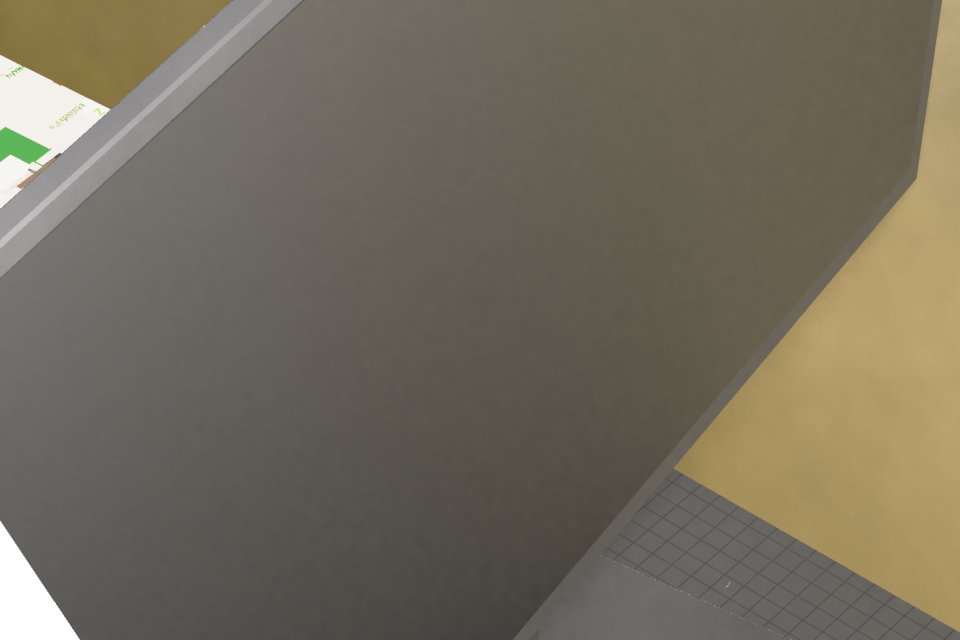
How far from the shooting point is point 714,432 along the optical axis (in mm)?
1643

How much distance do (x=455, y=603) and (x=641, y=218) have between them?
13.0 cm

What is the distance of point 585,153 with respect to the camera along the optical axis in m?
1.176

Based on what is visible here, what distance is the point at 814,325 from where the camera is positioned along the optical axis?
5.157ft

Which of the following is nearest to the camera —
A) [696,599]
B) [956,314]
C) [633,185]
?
[633,185]

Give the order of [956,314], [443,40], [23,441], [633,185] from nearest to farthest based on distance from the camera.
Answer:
[23,441]
[443,40]
[633,185]
[956,314]

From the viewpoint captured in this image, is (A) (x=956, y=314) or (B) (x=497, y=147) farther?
(A) (x=956, y=314)

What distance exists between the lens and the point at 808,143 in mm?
1351

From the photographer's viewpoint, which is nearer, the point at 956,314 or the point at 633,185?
the point at 633,185

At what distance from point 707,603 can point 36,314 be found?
20.64 inches

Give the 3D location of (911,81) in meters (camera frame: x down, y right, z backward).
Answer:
(-0.083, 0.151, -1.425)

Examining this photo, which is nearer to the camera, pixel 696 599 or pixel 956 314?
pixel 696 599

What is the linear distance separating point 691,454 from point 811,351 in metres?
0.099

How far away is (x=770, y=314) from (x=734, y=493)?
0.280m

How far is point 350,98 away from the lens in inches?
40.16

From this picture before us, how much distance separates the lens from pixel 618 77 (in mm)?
1177

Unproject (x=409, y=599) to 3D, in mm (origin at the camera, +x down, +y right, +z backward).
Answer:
(81, -20, -1185)

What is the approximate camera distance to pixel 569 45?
3.722ft

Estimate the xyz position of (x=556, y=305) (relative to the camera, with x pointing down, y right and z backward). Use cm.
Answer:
(-0.4, 2.3, -120.1)

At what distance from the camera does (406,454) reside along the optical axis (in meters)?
1.141

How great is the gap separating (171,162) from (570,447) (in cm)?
33.5

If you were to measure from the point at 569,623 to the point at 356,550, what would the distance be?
265 mm

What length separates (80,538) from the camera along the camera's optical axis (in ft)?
3.208
